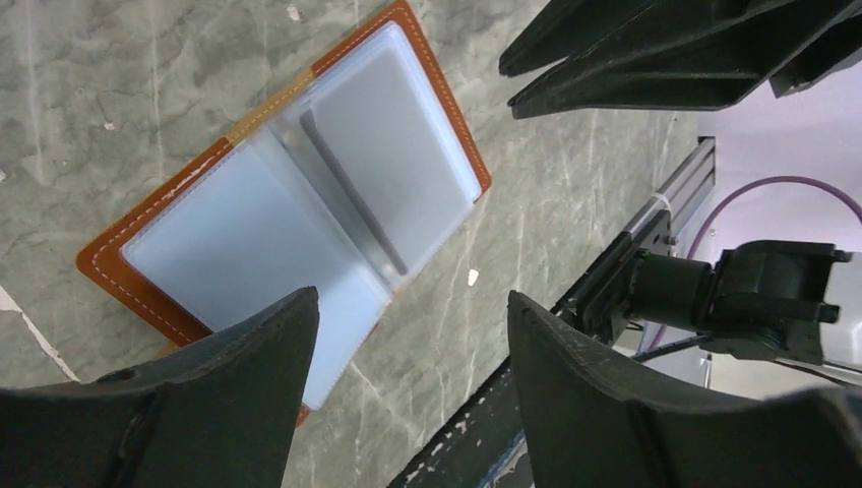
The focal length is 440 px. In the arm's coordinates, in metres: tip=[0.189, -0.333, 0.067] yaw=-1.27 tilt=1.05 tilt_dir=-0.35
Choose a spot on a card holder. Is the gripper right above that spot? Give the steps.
Card holder: at (324, 198)
Where the gripper would land: (336, 279)
Error right in the picture ≈ -0.005 m
Error up in the picture ≈ 0.032 m
Picture right, in the arm's axes = (cos(yaw), sin(yaw)) = (cos(-1.27), sin(-1.27)) = (0.296, -0.955)
Picture up, in the arm's axes = (-sin(yaw), cos(yaw)) = (0.955, 0.296)
Move = error right · picture right + error up · picture up = -0.005 · (0.296, -0.955) + 0.032 · (0.955, 0.296) = (0.029, 0.014) m
Goal = tip + move = (0.189, -0.333) + (0.029, 0.014) = (0.218, -0.319) m
Distance to move = √(0.029² + 0.014²) = 0.032 m
Lined up (within 0.02 m)? 0.032 ≥ 0.02, so no
